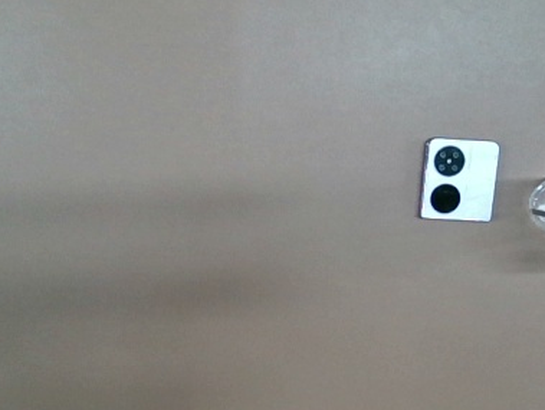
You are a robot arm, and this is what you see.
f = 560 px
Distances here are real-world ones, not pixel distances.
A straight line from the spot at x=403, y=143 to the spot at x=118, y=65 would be 308 mm long.
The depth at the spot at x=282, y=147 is 594 mm.
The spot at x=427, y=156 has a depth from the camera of 581 mm.
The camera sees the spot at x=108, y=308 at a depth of 640 mm.
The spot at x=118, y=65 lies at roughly 593 mm from the camera.
